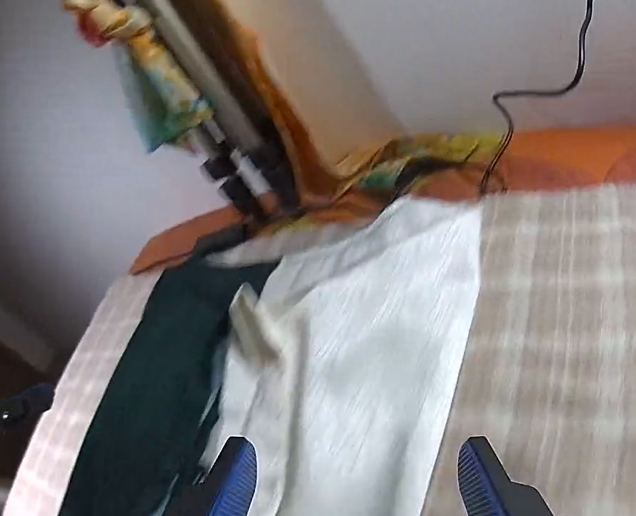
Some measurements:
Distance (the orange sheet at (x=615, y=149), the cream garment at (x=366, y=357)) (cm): 20.7
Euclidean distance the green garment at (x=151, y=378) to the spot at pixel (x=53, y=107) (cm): 35.1
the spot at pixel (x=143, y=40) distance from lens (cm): 26.6
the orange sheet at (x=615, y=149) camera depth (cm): 22.7
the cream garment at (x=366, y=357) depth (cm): 21.1
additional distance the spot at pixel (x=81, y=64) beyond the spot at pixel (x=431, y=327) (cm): 16.6
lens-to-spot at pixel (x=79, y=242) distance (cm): 65.2
